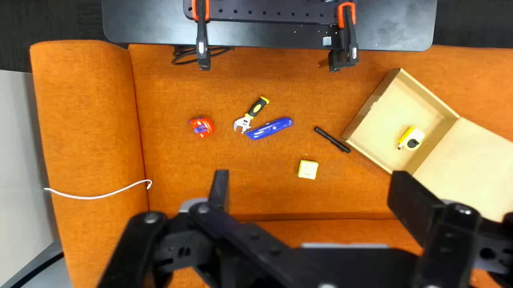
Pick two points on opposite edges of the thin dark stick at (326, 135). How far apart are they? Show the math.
True size ≈ 13.3 cm
Edge pixels: (314, 126), (349, 153)
Size in pixels = √((349 - 314)² + (153 - 126)²) = 44 px
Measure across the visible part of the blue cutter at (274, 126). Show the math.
True size ≈ 13.5 cm
Edge pixels: (249, 137), (291, 119)
Size in pixels = √((291 - 249)² + (137 - 119)²) = 46 px
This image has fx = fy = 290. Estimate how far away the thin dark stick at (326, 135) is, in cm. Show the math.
Distance from the camera = focal length × true size / size in pixels = 290 × 13.3 / 44 = 87.7 cm
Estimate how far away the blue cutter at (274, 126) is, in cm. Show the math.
Distance from the camera = focal length × true size / size in pixels = 290 × 13.5 / 46 = 85.1 cm
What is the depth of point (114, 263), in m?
0.09
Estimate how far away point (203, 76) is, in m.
0.84
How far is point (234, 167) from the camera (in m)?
0.90
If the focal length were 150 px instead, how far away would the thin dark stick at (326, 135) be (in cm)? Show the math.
Distance from the camera = focal length × true size / size in pixels = 150 × 13.3 / 44 = 45.3 cm
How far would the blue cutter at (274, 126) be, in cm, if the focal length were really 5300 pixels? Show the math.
Distance from the camera = focal length × true size / size in pixels = 5300 × 13.5 / 46 = 1555.4 cm
